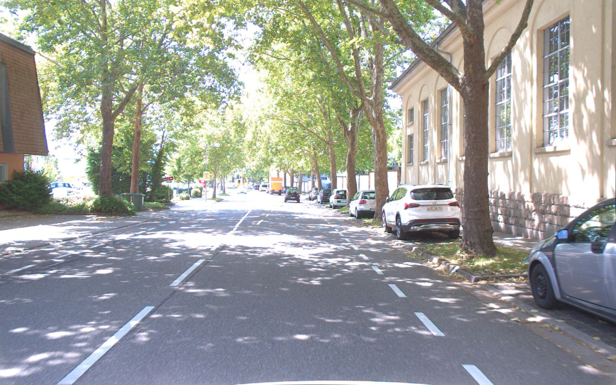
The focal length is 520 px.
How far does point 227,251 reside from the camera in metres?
12.3

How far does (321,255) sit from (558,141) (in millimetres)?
7428

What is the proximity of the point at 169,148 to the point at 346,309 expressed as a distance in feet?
142

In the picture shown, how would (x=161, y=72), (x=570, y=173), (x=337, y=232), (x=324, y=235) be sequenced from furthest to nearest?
(x=161, y=72)
(x=337, y=232)
(x=324, y=235)
(x=570, y=173)

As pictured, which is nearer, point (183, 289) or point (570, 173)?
point (183, 289)

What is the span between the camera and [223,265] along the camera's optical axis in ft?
33.1

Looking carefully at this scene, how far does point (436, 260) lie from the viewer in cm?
1126

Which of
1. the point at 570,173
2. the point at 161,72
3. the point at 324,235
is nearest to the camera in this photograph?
the point at 570,173

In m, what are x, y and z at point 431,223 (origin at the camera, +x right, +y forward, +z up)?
(3.57, 15.59, -0.98)

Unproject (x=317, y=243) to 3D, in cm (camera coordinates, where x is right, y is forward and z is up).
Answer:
(12, 1455, -145)

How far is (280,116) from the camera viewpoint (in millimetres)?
44956

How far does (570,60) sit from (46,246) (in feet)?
47.2

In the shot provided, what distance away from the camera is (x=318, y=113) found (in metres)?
50.3

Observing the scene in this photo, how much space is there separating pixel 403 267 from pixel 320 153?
48341 mm

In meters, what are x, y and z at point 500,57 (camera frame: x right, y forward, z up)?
(3.68, 10.20, 2.47)

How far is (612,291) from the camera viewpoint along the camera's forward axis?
540 cm

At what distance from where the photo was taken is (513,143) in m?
16.6

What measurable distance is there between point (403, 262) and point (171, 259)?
4.97 metres

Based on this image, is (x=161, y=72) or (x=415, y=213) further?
(x=161, y=72)

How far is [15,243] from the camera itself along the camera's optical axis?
14.1m

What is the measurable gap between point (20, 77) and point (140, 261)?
20.4 metres

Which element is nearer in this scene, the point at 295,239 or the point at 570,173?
the point at 570,173

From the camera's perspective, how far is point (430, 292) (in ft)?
26.0
